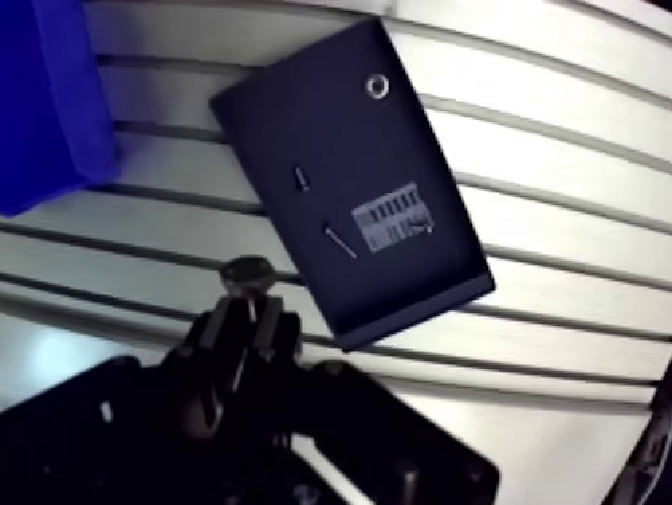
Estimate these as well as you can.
### What is the depth value of point (321, 147) in metres? No need to be exact.
0.36 meters

### Is point (114, 360) less than 0.2 meters from the camera? Yes or no?
yes

### What distance is point (576, 149) from the camera at in metres? No need to be exact.
0.35 meters

### i need the depth for point (122, 57)
In metres, please. No need to be exact.
0.35 meters

### What depth would a depth sensor at the camera report for point (73, 214) in metres? No need to be exact.
0.39 meters

